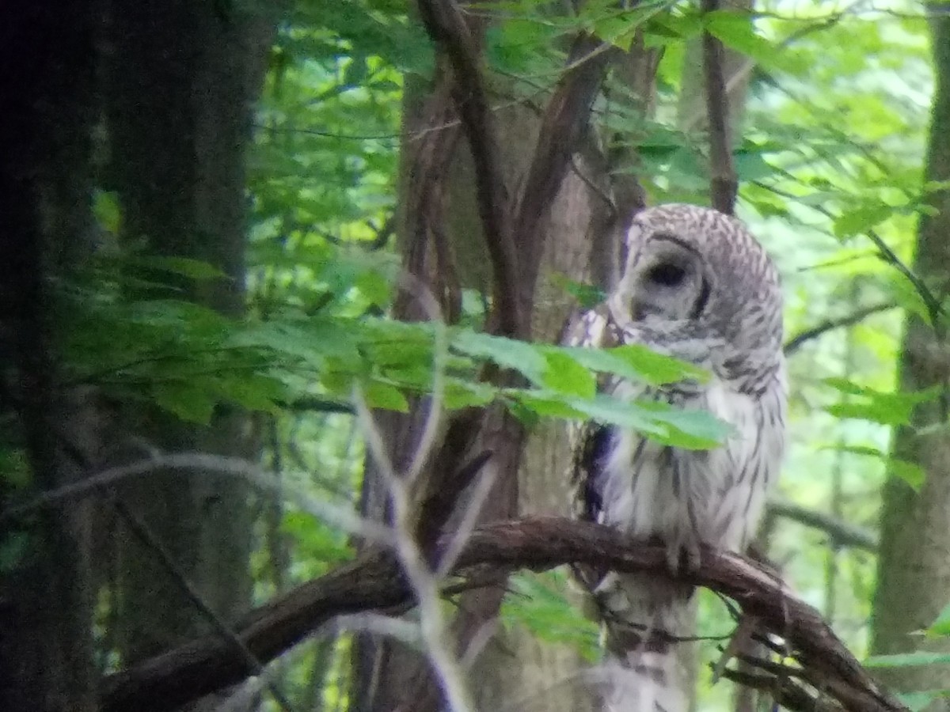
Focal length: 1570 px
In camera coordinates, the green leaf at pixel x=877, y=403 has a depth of 1397 mm.
